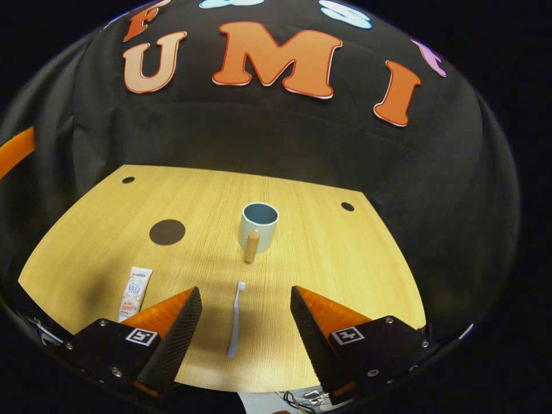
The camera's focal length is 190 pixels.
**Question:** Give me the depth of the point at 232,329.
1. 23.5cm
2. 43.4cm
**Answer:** 1

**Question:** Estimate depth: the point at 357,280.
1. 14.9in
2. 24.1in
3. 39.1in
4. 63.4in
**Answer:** 1

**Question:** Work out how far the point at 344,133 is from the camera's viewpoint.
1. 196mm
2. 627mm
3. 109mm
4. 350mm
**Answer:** 2

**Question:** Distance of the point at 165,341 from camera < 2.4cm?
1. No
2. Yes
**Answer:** 1

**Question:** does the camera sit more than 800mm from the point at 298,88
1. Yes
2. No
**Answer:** 2

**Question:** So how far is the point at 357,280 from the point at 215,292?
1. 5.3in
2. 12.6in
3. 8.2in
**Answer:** 2

